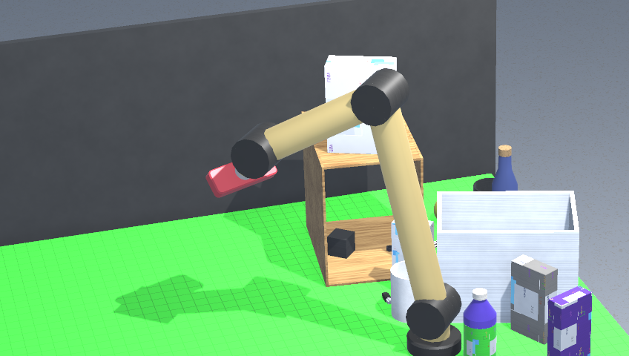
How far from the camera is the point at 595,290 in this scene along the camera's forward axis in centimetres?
542.0

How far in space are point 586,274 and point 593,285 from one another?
0.230ft

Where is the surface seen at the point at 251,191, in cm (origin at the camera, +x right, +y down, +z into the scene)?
(-15.3, 3.4, 453.8)

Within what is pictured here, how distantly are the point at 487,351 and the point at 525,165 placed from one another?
2.462 metres

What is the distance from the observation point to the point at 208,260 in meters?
4.319

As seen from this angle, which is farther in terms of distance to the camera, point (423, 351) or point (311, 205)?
point (311, 205)

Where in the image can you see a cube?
(341,243)

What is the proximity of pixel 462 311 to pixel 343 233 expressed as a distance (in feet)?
1.378

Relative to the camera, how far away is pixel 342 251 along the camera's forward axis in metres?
4.289

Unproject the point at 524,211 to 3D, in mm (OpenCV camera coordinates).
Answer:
(465, 75, 4102)

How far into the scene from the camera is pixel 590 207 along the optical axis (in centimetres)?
591.2

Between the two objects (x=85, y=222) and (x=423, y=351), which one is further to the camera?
(x=85, y=222)

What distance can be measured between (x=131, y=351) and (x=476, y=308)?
749mm

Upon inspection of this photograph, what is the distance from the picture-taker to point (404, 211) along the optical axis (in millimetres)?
3775

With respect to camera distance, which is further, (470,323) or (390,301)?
(390,301)

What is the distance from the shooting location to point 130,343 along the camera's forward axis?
3989mm

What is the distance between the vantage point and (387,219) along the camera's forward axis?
14.662 feet

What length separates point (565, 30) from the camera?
7.337m
